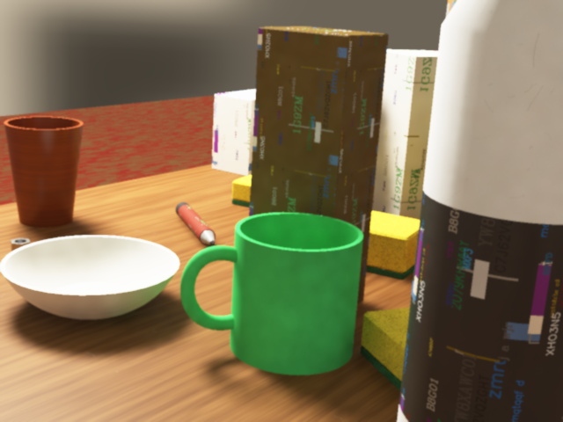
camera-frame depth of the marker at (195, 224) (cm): 79
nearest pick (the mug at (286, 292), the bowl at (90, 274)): mug
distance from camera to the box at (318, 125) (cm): 57
